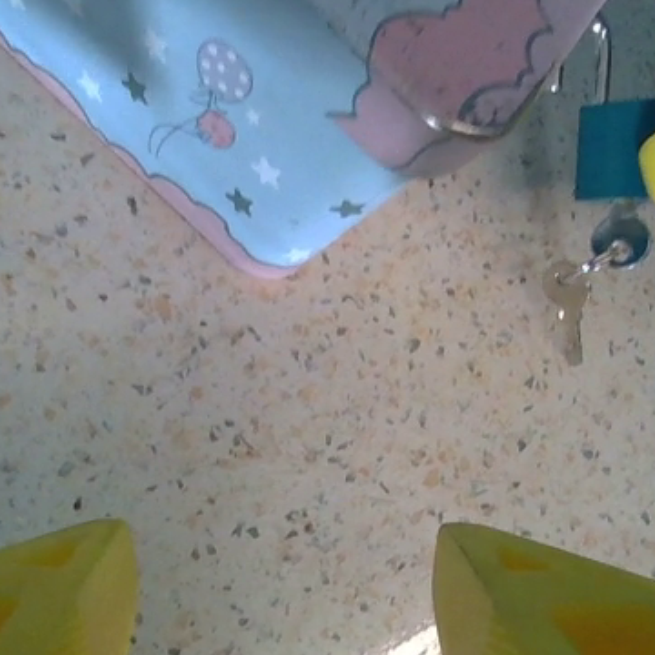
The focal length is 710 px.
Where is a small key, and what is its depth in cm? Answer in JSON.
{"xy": [574, 315], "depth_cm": 20.6}
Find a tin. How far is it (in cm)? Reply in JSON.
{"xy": [239, 62], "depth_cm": 11.3}
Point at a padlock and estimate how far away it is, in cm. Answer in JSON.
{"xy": [612, 150], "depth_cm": 17.1}
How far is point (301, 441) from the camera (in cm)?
15.9
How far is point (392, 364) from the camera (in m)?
0.175
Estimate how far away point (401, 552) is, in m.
0.161
